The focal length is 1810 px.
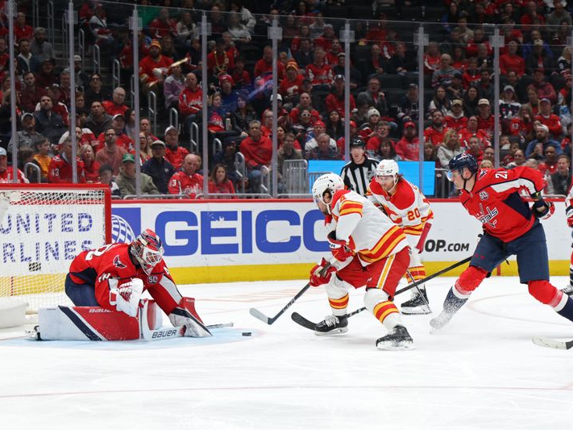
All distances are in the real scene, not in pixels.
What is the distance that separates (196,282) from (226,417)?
11.8 m

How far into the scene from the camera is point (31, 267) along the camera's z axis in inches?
492

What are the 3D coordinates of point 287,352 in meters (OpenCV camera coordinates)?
(0.00, 0.74, 9.77)

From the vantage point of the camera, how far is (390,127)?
62.9 feet

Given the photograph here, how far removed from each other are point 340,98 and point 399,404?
12123 mm

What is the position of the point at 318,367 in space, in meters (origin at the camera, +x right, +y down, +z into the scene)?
(0.16, 0.74, 8.77)

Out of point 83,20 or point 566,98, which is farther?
point 566,98

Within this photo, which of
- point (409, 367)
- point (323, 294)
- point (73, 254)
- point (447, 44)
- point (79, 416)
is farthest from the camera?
point (447, 44)

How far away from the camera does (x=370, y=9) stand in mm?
25090

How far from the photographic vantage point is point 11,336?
11053 millimetres

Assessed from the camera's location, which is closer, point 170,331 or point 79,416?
point 79,416

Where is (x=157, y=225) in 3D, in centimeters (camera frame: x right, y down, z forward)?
(-126, 10, 1772)

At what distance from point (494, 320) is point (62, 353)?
4.04 metres

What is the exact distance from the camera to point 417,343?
1044 cm

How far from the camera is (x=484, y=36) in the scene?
1973 centimetres

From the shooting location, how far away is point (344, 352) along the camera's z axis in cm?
977

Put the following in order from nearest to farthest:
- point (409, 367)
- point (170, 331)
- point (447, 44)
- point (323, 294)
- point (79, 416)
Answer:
point (79, 416) < point (409, 367) < point (170, 331) < point (323, 294) < point (447, 44)

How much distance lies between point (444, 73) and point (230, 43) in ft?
8.93

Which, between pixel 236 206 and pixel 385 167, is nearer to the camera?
pixel 385 167

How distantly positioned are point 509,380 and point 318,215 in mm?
11256

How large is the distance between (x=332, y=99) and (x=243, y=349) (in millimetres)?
9232

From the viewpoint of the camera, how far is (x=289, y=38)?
18.7 metres

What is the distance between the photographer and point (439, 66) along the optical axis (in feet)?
64.2
